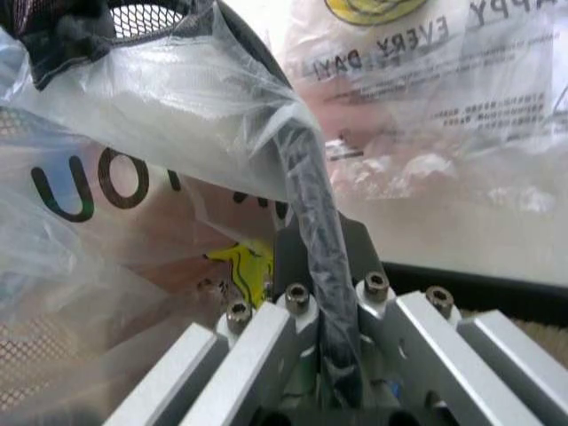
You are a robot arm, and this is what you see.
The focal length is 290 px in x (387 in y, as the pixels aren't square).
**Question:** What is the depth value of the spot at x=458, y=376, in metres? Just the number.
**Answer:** 0.060

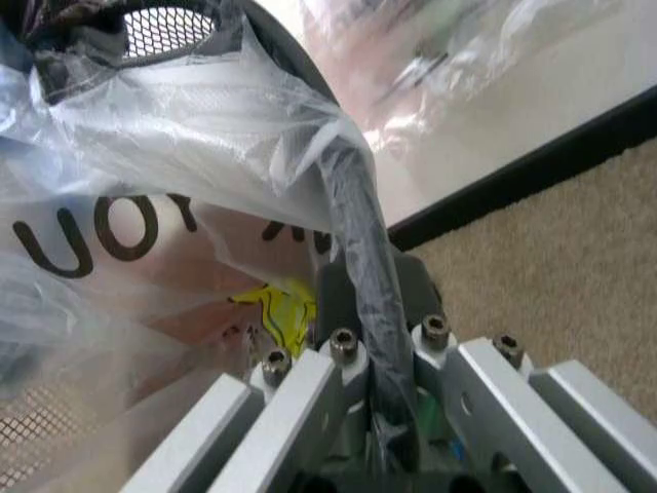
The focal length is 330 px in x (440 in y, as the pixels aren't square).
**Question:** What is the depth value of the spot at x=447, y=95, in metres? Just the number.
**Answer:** 0.331

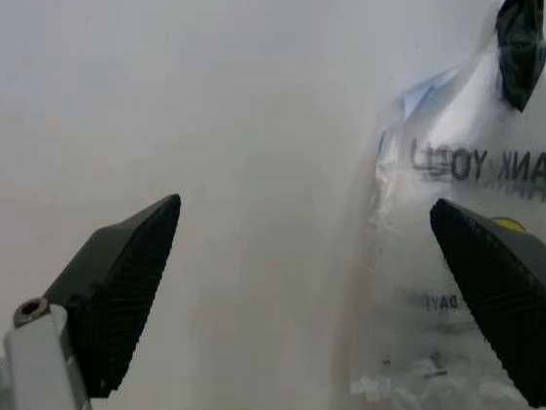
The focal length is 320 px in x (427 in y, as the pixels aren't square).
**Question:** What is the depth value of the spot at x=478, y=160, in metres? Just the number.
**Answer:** 0.402

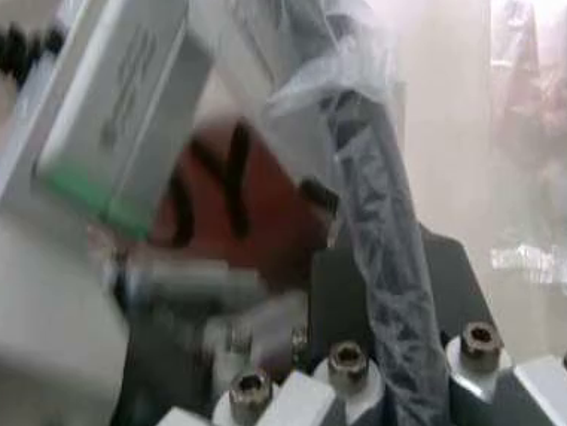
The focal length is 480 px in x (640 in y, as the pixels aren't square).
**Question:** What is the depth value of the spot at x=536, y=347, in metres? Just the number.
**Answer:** 0.469

